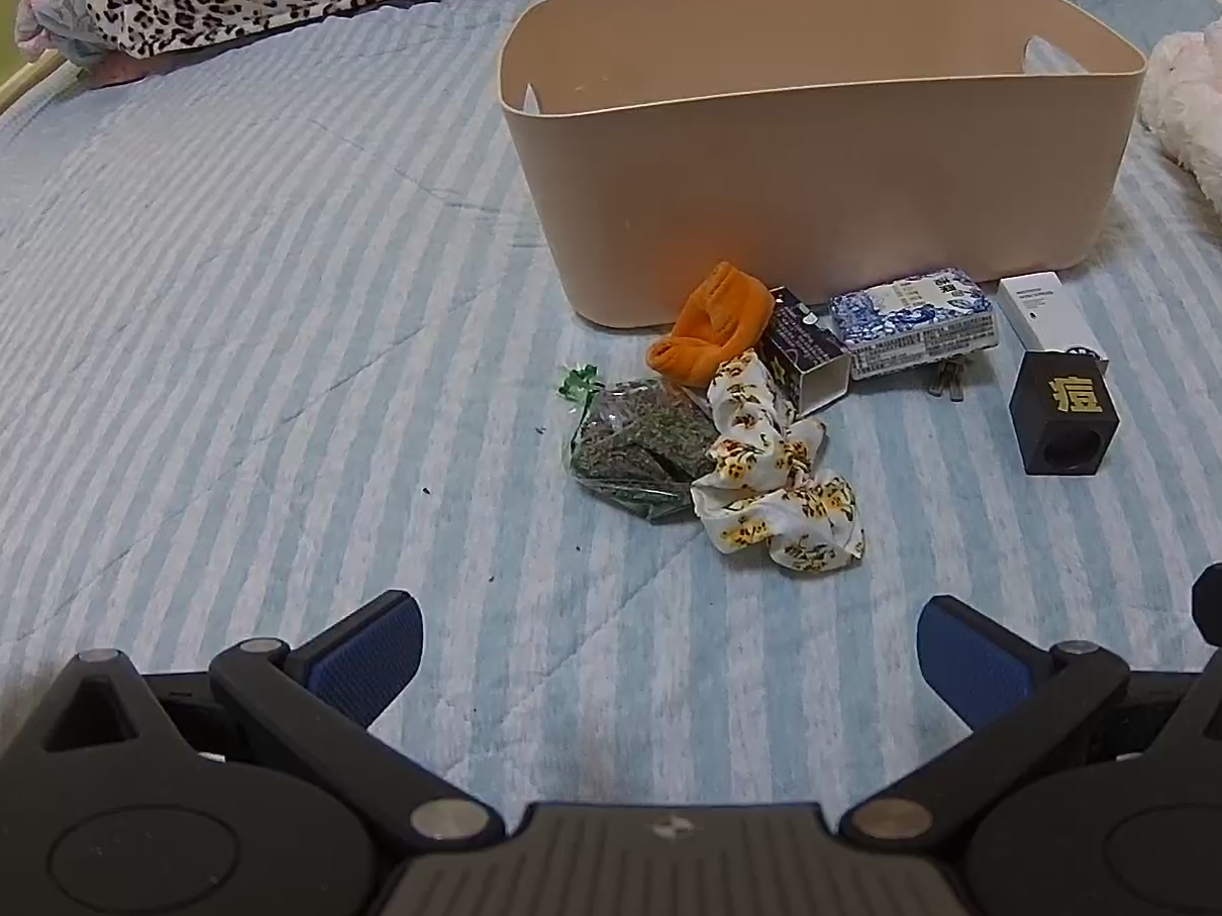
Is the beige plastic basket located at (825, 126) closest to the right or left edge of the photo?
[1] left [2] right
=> [2]
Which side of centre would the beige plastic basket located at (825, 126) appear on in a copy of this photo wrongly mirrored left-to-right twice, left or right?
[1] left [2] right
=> [2]
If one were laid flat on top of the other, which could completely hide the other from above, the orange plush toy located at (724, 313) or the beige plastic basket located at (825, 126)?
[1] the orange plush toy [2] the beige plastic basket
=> [2]
